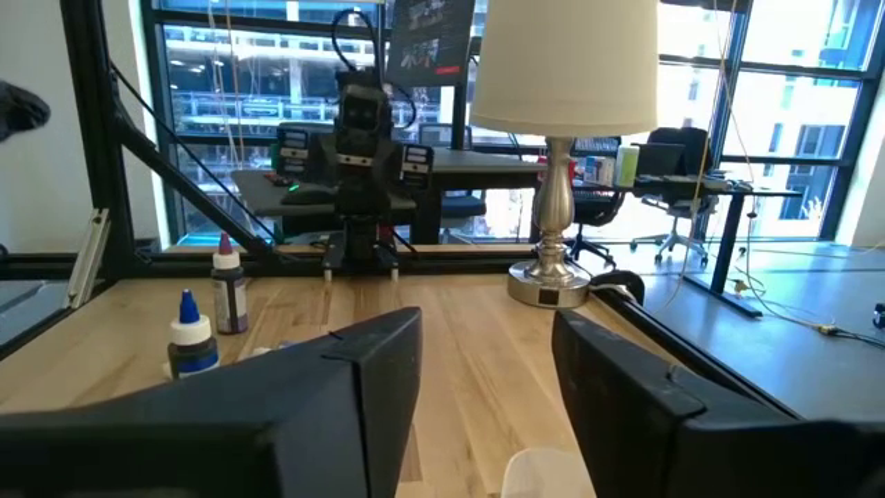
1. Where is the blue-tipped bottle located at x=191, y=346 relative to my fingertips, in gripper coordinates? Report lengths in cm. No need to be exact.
left: 21 cm / down: 13 cm / forward: 19 cm
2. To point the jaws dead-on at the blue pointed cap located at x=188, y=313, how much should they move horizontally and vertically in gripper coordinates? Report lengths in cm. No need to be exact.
left: 21 cm / down: 11 cm
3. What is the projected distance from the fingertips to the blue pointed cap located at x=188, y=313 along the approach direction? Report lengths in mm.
around 203 mm
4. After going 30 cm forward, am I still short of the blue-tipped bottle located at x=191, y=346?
no
